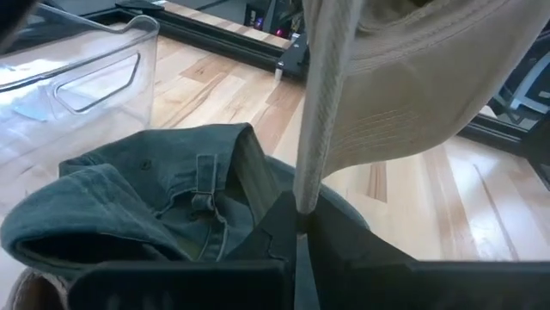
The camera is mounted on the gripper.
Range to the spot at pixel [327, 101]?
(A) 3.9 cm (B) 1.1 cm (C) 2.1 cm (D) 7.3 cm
D
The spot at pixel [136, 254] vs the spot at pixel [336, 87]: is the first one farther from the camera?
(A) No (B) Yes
B
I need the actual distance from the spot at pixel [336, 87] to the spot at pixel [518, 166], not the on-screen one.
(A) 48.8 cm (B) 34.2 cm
A
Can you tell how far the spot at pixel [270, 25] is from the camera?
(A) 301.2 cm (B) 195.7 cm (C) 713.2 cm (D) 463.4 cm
B
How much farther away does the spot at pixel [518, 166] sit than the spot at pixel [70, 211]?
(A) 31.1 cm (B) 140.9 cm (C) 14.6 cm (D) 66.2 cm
A
